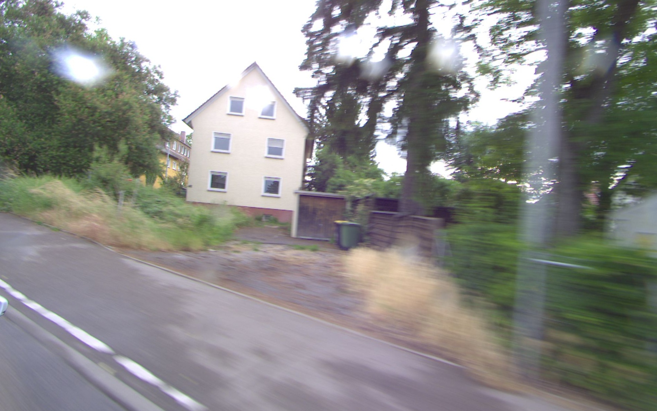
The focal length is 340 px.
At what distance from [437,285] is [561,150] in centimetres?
522

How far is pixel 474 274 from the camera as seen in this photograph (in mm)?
4518

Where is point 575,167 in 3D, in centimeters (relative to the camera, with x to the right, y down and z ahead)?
(555, -83, 772)

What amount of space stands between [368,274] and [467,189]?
1034 centimetres

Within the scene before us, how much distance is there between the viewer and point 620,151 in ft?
24.0

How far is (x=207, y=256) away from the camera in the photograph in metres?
8.96

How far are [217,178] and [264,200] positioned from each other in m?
6.74

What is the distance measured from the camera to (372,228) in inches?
504

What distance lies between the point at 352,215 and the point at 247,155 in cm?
1218

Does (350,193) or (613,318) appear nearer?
(613,318)

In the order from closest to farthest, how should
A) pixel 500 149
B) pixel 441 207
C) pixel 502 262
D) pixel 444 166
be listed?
1. pixel 502 262
2. pixel 444 166
3. pixel 500 149
4. pixel 441 207

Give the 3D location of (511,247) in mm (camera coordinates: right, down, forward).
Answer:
(2070, 459, 3845)

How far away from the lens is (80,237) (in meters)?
8.00

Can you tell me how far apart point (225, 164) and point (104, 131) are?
7.98 meters

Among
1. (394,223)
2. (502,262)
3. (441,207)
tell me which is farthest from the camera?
(441,207)

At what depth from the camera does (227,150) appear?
29228mm

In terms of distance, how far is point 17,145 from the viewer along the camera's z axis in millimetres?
14537

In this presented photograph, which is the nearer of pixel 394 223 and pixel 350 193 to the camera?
pixel 394 223

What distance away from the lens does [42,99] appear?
1580 centimetres

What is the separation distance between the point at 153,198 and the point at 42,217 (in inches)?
131

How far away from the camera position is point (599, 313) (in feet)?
10.6

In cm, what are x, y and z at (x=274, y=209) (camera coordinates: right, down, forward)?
(-393, 30, 2479)

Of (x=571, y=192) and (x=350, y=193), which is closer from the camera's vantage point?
(x=571, y=192)
